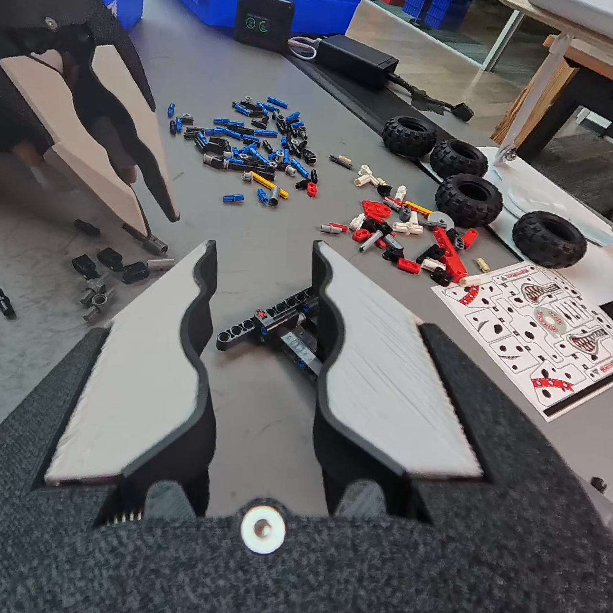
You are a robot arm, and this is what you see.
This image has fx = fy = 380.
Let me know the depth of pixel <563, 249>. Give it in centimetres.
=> 33.0
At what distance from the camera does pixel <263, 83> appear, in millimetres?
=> 438
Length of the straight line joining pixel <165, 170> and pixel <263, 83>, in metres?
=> 0.293
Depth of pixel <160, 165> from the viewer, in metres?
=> 0.212
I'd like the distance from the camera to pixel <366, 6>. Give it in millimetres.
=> 4027
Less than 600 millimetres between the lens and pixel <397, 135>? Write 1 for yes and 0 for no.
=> 1
